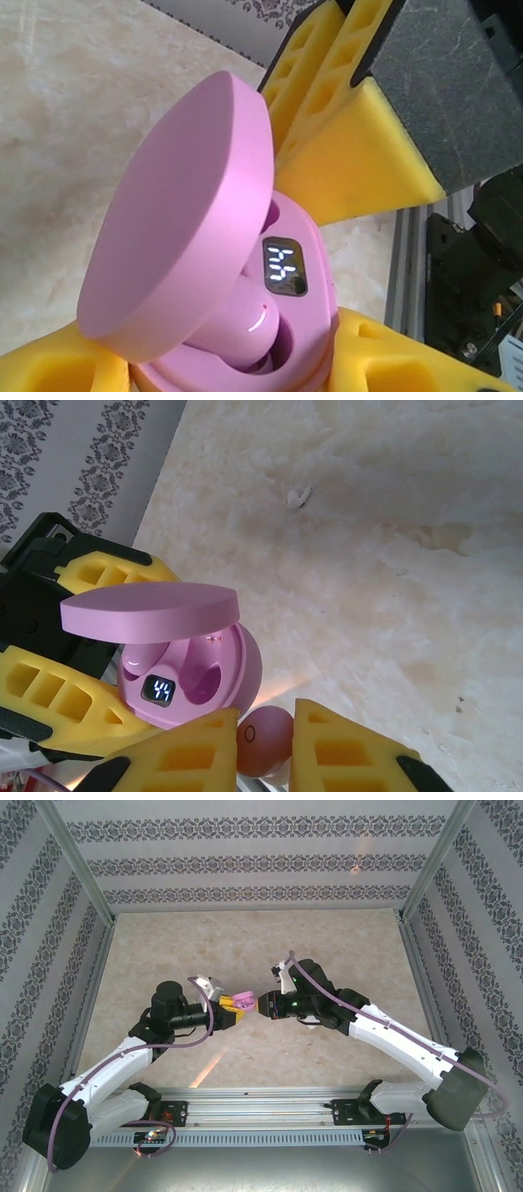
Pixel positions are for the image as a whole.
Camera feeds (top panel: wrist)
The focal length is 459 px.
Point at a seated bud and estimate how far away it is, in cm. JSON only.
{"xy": [251, 326], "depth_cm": 7.3}
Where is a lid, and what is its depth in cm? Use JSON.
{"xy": [177, 202], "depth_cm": 6.6}
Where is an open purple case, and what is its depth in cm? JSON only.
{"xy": [245, 376], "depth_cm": 7.0}
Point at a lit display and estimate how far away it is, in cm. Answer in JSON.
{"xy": [283, 266], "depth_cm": 9.1}
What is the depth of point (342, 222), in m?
0.48
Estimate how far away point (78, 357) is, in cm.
6.9
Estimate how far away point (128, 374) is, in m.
0.07
